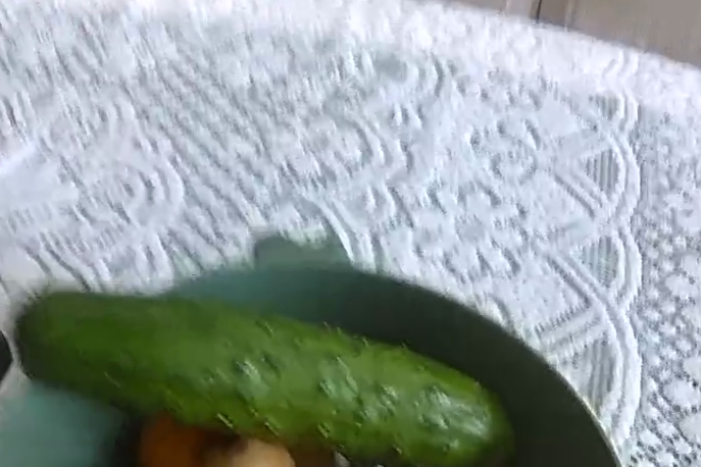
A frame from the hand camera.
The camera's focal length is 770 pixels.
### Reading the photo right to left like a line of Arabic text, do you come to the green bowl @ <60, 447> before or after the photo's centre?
After.

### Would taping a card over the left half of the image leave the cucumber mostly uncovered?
No.

